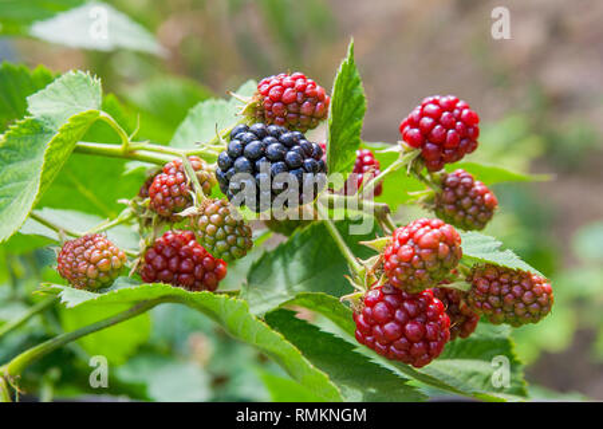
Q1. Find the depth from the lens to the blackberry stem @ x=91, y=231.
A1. about 22.3cm

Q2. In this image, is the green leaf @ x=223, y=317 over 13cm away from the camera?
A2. yes

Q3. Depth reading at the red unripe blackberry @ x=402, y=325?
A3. about 20.5cm

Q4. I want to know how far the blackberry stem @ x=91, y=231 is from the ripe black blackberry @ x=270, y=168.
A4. about 4.8cm

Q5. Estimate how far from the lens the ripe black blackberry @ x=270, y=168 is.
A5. about 20.6cm

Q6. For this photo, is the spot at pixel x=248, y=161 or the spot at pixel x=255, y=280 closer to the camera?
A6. the spot at pixel x=248, y=161

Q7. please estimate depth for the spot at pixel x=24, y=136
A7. about 21.9cm

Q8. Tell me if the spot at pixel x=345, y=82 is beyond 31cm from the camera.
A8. no

